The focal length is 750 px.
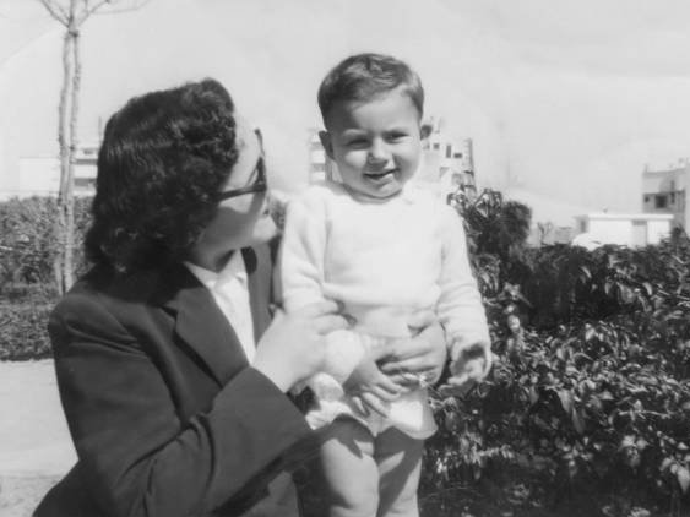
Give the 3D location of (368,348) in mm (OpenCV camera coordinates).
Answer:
(53, 204, 1705)

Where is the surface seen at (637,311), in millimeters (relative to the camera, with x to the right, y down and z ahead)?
(1090, 198, 2799)

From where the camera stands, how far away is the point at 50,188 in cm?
7393

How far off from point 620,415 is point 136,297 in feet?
6.19

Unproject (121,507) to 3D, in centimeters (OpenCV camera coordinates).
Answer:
(-38, 42, 127)

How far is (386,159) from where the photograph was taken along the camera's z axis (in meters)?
1.78

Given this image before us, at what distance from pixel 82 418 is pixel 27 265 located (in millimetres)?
12915

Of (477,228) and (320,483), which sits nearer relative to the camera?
(320,483)

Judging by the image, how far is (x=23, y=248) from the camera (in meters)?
13.0

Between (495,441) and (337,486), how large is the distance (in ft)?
3.93

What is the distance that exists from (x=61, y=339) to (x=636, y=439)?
2.02 m

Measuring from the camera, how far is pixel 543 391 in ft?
8.79

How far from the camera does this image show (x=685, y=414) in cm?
261

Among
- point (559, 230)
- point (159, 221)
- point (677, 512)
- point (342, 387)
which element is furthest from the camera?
point (559, 230)

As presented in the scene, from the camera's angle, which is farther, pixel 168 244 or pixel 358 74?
pixel 358 74

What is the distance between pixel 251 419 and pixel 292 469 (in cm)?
30

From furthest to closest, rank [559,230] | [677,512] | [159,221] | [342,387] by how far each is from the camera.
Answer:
[559,230] → [677,512] → [342,387] → [159,221]

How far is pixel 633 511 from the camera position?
9.02 feet

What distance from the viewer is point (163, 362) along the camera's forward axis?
1388 mm

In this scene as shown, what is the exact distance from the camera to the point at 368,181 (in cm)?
181

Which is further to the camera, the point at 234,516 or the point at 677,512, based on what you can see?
the point at 677,512

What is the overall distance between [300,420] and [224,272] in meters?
0.37

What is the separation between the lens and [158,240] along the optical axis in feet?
4.71
